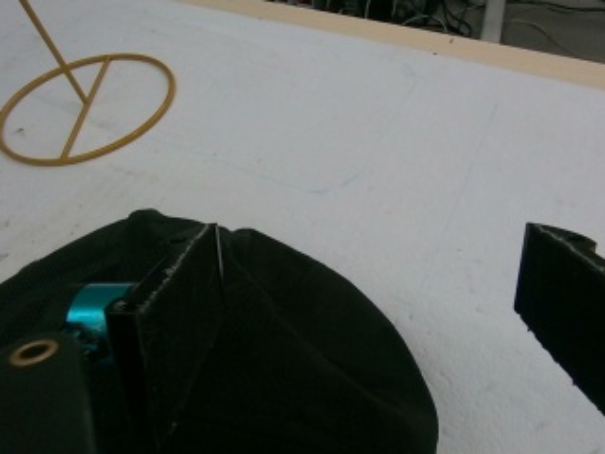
1. From this vantage point, how far off is point column 481, row 112, in m?
0.316
2. Please tell me the depth of point column 386, row 284 as seen from the camera. Give it in m.
0.235
3. what depth is point column 422, row 40 at
Give it in m.
0.408
4. Guess how far point column 534, row 401 is from the lens. Give it in m.
0.188
5. Of the two, point column 433, row 235 and point column 218, row 99, which one is farther back?
point column 218, row 99
6. Estimate how far from the lens point column 452, row 244 is. Give it in m.
0.247
